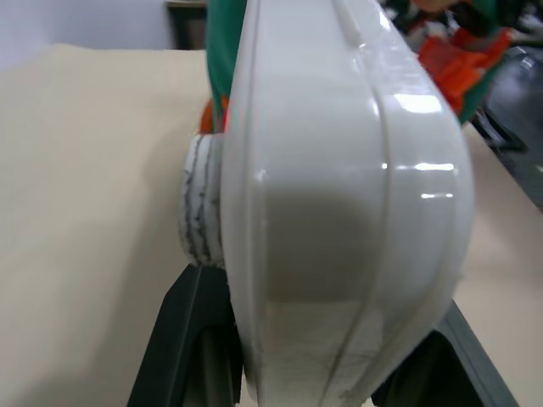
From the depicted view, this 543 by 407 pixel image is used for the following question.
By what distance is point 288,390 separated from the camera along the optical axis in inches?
2.55

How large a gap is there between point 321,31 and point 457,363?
6.6 cm

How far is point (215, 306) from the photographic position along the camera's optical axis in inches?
2.48

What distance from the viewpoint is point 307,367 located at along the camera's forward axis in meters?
0.06

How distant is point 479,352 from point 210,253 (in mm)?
51

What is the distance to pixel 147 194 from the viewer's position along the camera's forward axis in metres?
0.30

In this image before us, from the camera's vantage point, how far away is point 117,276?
0.754ft

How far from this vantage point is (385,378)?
0.06m

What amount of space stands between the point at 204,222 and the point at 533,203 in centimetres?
34.1

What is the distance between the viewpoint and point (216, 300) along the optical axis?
64 mm

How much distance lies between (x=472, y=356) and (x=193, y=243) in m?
0.05

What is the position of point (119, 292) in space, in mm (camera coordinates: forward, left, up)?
(219, 100, -58)

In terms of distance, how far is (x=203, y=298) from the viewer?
0.06 m

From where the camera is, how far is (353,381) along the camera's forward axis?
6.3 cm

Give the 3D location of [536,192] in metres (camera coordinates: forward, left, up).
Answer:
(0.309, -0.248, 0.011)

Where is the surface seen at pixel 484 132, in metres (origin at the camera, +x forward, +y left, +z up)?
(0.408, -0.262, 0.089)
